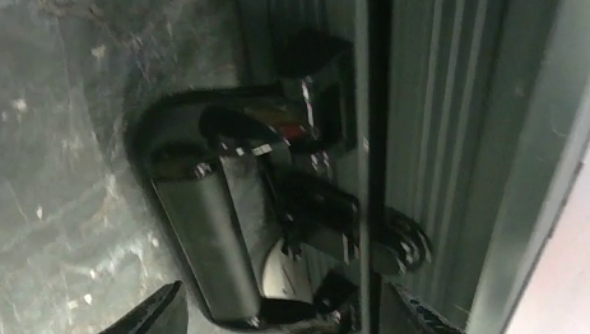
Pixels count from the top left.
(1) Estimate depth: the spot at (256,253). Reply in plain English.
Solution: In this image, the depth of the spot at (256,253) is roughly 10.6 inches.
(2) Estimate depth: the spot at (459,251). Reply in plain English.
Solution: In this image, the depth of the spot at (459,251) is roughly 7.0 inches.
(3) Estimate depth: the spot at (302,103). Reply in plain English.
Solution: In this image, the depth of the spot at (302,103) is roughly 6.0 inches.
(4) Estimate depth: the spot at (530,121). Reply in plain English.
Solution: In this image, the depth of the spot at (530,121) is roughly 5.2 inches.
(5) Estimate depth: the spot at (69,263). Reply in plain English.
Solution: In this image, the depth of the spot at (69,263) is roughly 6.8 inches.
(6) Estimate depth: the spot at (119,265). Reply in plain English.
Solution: In this image, the depth of the spot at (119,265) is roughly 7.6 inches.
